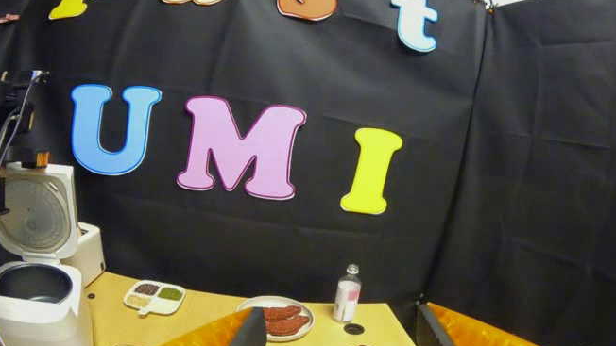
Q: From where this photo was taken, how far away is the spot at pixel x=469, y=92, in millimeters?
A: About 990 millimeters
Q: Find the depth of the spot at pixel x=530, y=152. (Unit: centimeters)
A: About 74.8 centimeters
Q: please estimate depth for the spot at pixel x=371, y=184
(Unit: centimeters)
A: About 92.7 centimeters
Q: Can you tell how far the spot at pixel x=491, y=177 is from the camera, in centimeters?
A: About 87.7 centimeters
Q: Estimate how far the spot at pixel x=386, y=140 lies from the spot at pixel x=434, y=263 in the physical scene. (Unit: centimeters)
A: About 54.0 centimeters
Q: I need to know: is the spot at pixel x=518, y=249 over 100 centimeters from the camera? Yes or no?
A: No
